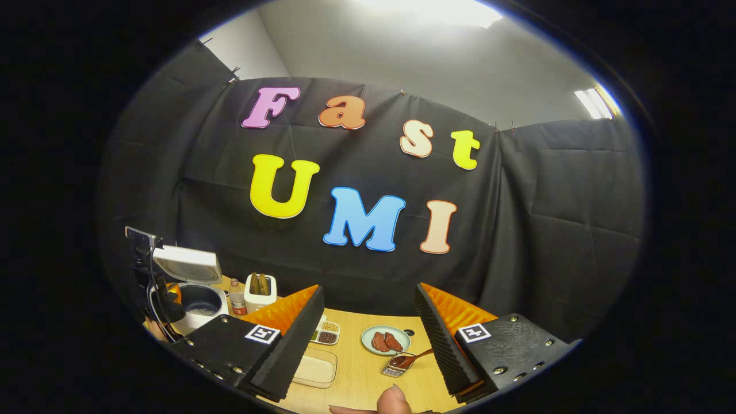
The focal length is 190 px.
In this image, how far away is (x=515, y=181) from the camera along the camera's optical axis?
2.688ft

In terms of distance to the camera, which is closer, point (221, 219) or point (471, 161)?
point (221, 219)

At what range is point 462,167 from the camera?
3.011 feet

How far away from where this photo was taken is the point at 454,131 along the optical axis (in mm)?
918

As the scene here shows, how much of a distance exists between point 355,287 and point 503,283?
797 millimetres

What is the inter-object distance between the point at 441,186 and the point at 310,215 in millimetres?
665

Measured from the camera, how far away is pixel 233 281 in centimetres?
44.9

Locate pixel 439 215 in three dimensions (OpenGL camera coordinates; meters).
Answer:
(0.358, -0.027, -0.885)

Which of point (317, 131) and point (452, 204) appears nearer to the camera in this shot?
point (317, 131)

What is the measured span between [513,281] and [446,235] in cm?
50.2

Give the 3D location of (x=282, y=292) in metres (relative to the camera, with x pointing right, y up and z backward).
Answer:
(-0.438, -0.469, -0.776)

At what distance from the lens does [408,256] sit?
34.58 inches

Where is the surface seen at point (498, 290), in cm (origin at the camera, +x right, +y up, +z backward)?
(69.0, -47.6, -71.8)

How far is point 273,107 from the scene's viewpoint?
710mm

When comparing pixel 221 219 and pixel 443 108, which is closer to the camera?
pixel 221 219

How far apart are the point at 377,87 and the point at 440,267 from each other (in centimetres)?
119.5

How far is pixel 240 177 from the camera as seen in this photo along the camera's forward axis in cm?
70.3

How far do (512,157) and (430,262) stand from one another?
2.931 feet

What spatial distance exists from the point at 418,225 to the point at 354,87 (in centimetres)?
91.2

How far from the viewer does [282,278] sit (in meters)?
0.775

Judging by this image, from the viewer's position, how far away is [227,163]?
2.229 feet
